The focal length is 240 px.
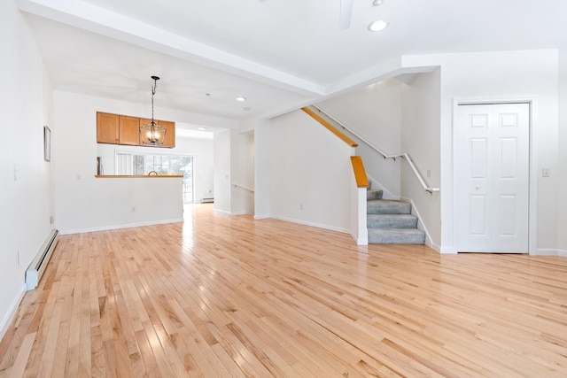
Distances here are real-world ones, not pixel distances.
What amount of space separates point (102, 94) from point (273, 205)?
441 cm

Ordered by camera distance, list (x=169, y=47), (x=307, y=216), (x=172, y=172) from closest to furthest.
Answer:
(x=169, y=47) < (x=307, y=216) < (x=172, y=172)

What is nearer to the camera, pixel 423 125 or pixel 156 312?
pixel 156 312

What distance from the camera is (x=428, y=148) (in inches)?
148

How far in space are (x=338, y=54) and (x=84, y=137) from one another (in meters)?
5.07

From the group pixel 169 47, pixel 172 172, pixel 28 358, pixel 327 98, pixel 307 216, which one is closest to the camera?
pixel 28 358

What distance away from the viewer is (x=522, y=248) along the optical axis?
335cm

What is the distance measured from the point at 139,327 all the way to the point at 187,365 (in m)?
0.60

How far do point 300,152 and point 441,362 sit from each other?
15.4 feet

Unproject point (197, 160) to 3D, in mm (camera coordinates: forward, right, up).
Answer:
(10828, -3881, 1274)

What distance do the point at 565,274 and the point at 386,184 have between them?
294 centimetres

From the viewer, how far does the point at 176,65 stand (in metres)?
3.56

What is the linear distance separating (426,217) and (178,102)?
5.32 m

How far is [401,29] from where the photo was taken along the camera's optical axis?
2.74 m

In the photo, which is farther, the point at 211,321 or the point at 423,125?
the point at 423,125

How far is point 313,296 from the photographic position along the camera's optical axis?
7.16ft

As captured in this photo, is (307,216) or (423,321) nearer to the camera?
(423,321)

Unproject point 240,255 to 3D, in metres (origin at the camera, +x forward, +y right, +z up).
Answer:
(3.36, -0.60, -0.93)

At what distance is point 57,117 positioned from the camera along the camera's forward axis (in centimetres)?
459

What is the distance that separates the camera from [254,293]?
2236mm

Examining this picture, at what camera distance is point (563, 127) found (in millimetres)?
3201

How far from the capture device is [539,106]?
323 cm

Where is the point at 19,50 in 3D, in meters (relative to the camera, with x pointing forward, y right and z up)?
(2.28, -2.49, 1.31)
